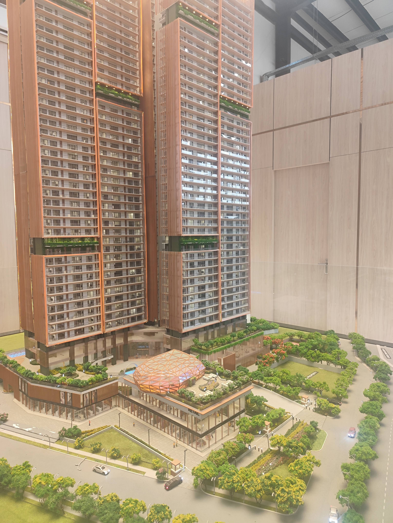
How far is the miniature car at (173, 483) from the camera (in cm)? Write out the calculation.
Endpoints: (164, 487), (182, 477)
Physical span ~ 6.5 cm
Span in the image = sqrt((182 - 164)**2 + (487 - 477)**2) = 21 px
Focal length ~ 350 px
Distance = focal length * physical span / span in the image = 350 * 6.5 / 21 = 108.3 cm
